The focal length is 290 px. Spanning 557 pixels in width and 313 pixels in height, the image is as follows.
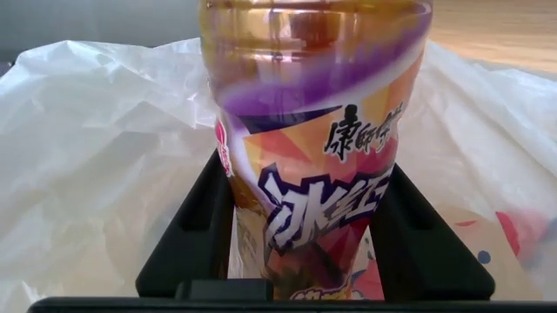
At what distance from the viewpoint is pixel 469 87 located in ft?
0.40

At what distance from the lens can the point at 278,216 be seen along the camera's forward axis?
0.08 m

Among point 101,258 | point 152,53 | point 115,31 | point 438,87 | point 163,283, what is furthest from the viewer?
point 115,31

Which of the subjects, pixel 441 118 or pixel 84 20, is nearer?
pixel 441 118

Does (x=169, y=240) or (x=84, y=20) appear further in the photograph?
(x=84, y=20)

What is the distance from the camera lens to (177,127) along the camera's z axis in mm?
124

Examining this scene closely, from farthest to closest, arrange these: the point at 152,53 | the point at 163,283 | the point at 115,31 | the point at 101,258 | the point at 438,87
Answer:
the point at 115,31, the point at 101,258, the point at 438,87, the point at 152,53, the point at 163,283

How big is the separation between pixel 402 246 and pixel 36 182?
0.13 metres

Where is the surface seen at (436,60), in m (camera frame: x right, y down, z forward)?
(0.072, -0.043, 0.127)

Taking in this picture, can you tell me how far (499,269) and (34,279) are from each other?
22.6cm

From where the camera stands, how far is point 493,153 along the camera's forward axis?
0.407ft

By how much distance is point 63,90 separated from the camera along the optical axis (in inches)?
3.66

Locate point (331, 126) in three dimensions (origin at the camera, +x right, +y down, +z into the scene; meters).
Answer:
(0.012, -0.006, 0.063)

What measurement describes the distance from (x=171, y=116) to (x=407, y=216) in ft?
0.31

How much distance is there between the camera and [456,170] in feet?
0.44

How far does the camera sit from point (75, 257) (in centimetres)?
14.4

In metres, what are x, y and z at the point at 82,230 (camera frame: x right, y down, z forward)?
(-0.097, 0.038, 0.143)

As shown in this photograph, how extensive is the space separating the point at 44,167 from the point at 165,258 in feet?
0.25

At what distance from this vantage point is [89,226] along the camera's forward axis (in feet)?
0.48

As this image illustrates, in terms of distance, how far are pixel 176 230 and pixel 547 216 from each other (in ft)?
0.48

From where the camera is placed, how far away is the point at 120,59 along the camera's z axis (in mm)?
99

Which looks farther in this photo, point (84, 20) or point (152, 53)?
point (84, 20)
